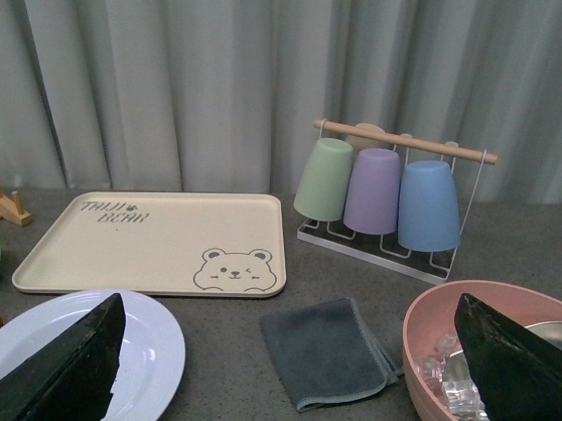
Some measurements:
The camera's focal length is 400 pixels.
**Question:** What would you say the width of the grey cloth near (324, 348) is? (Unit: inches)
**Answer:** about 4.9 inches

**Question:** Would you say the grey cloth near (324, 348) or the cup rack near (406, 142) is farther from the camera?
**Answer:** the cup rack

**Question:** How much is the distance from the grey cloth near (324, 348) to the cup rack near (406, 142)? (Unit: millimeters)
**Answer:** about 306 millimeters

